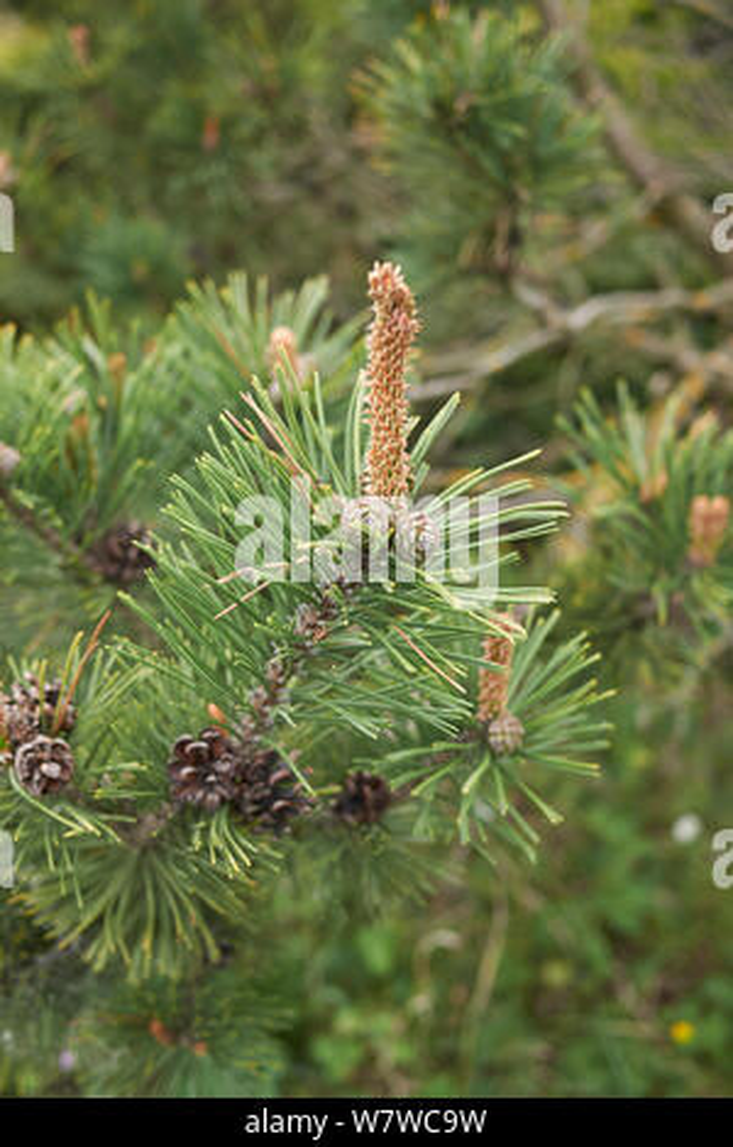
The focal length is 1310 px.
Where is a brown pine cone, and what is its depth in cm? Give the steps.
Position in the image: (269, 793)
Opposite edges: (257, 752), (282, 830)
Span in pixels = √((282 − 257)² + (830 − 752)²) = 82 px
Physical span ≈ 2.5 cm
Depth = focal length × physical span / span in pixels = 1310 × 2.5 / 82 = 39.9 cm
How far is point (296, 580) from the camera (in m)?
0.351
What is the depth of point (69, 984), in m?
0.476
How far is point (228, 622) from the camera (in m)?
0.367
